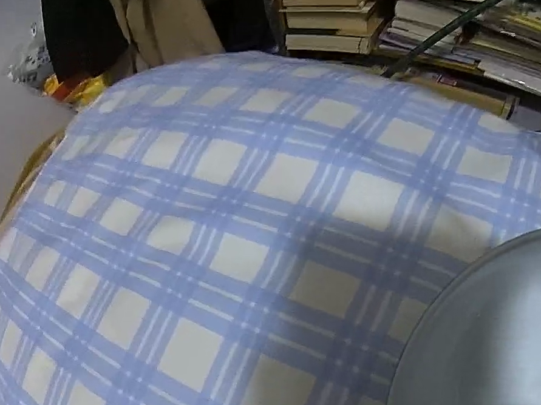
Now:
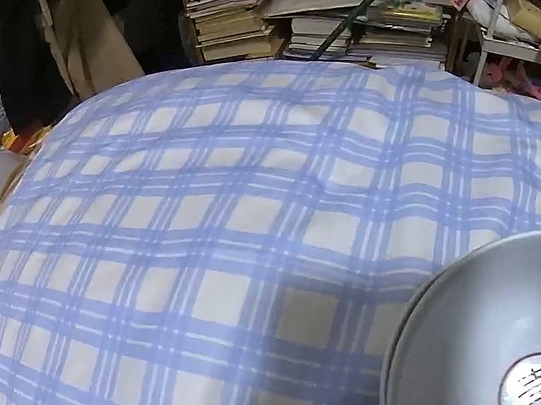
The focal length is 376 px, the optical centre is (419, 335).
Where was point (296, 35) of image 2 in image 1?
[399, 19]
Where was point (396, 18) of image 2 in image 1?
[517, 25]
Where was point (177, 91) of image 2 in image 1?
[248, 112]
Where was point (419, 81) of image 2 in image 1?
out of view
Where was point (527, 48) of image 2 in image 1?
out of view
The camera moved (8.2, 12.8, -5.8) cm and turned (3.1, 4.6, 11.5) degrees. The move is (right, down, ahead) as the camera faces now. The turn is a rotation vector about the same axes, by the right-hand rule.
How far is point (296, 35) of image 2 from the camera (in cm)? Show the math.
In image 1: (399, 19)
Lens distortion: too large to triangulate
Estimated depth ~ 66.9 cm
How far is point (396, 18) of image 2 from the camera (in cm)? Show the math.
In image 1: (517, 25)
Lens distortion: too large to triangulate
Estimated depth ~ 65.1 cm
